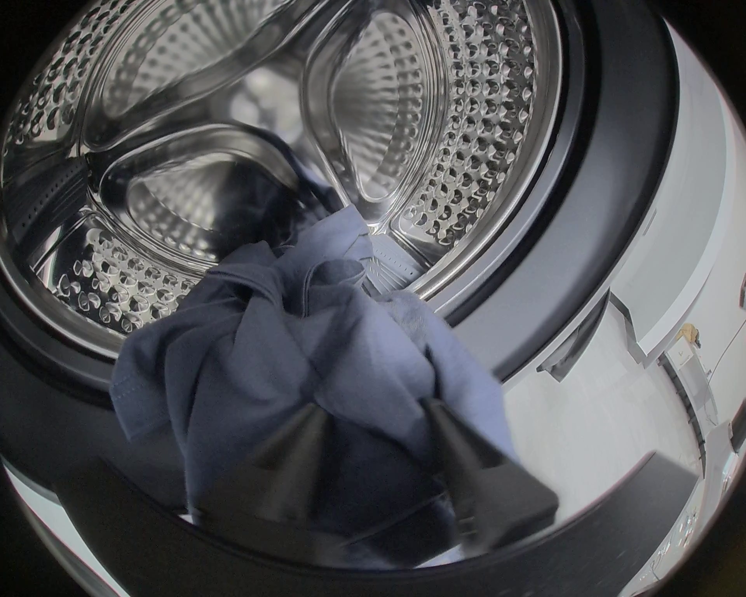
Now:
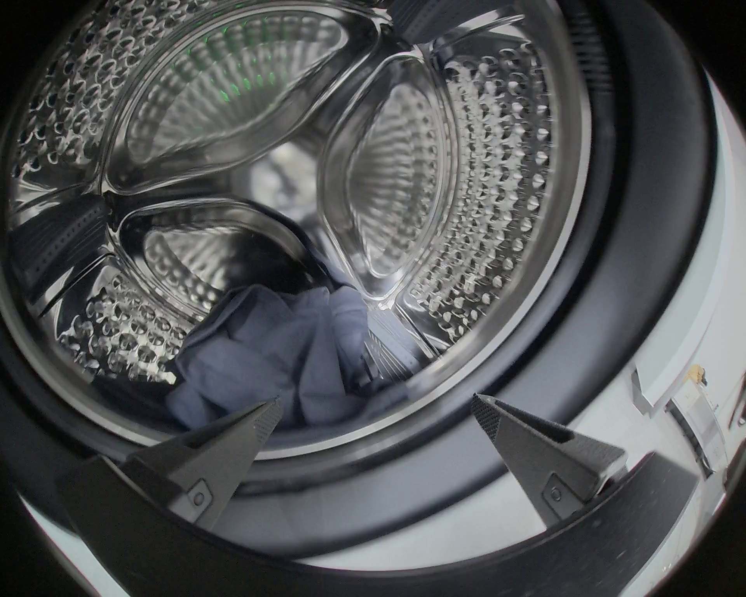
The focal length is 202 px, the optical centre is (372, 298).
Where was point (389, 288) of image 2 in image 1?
[383, 213]
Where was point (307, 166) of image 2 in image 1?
[288, 91]
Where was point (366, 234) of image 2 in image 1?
[355, 159]
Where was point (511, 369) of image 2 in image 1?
[516, 245]
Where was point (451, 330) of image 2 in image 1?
[448, 244]
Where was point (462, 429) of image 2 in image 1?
[474, 312]
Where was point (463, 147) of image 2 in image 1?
[449, 68]
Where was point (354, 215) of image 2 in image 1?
[340, 136]
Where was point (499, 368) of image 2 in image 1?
[504, 246]
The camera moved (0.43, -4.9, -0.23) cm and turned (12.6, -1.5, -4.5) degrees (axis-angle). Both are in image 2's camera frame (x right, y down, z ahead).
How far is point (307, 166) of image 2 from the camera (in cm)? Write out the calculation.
Same point in image 1: (288, 91)
Lens distortion: too large to triangulate
Depth by eye ≈ 19.6 cm
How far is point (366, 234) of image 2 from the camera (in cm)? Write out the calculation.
Same point in image 1: (355, 159)
Lens distortion: too large to triangulate
Depth by eye ≈ 28.5 cm
